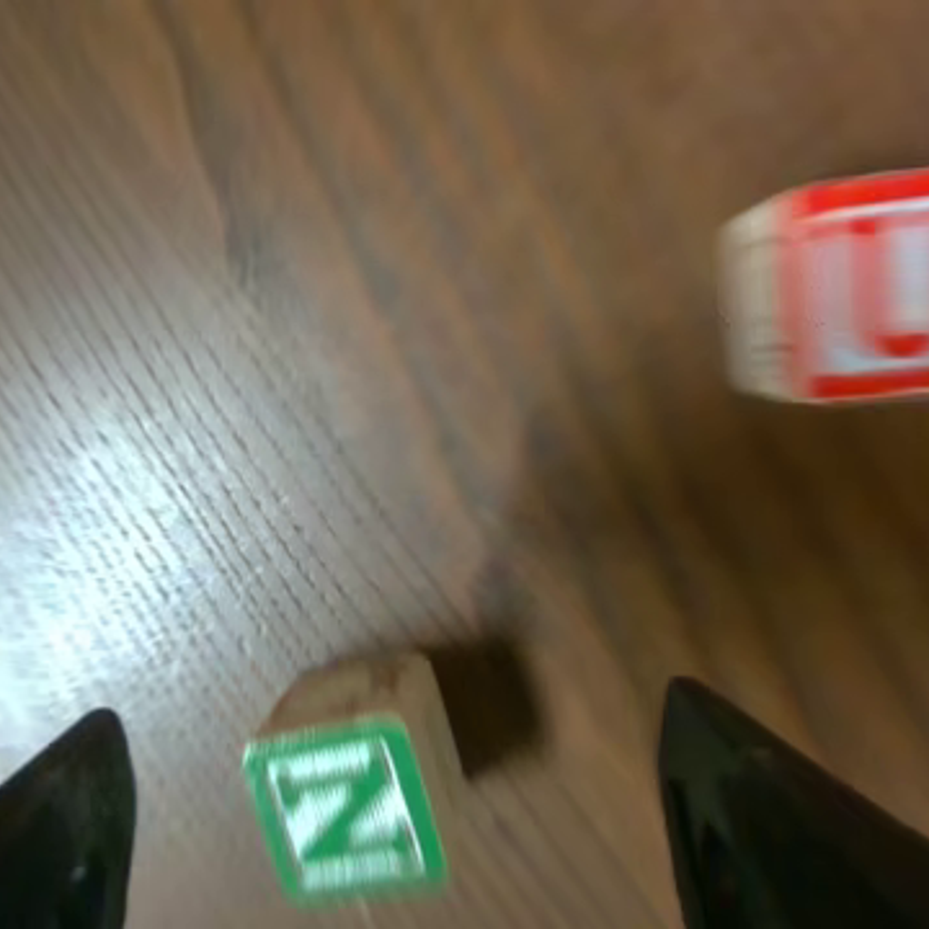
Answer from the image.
1. Down or up in the picture: which way must the green block at [336, 785] go to end up at the red-lettered wooden cube at [886, 267]?
1) up
2) down
1) up
2. are your jaws left of the red-lettered wooden cube at [886, 267]?
1) No
2) Yes
2) Yes
3. Left or right: which way does the green block at [336, 785] travel to reach the red-lettered wooden cube at [886, 267] in this shot?
1) right
2) left
1) right
